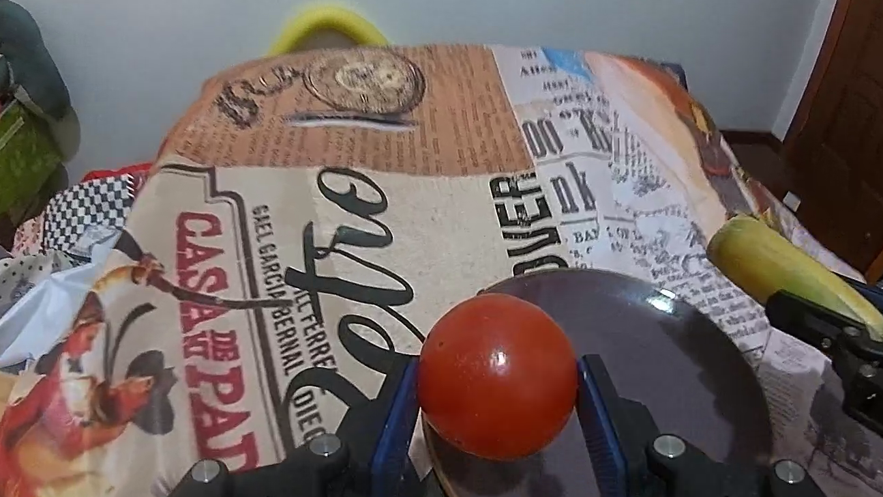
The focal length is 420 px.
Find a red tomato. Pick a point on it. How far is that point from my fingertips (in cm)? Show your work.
Where the fingertips would meet: at (499, 368), depth: about 13.1 cm
Red tomato: at (500, 373), depth: about 10.0 cm
Forward = object depth - fingertip depth = 10.0 - 13.1 = -3.1 cm
Right of the fingertips: about 0.0 cm
Down from the fingertips: about -0.7 cm
Total distance = sqrt(forward^2 + right^2 + down^2) = sqrt((-3.1)^2 + 0.0^2 + (-0.7)^2) = 3.2 cm
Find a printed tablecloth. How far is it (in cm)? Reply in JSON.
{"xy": [240, 254], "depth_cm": 25.7}
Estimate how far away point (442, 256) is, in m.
0.295
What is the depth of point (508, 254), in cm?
30.4
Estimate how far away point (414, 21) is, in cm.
103.6
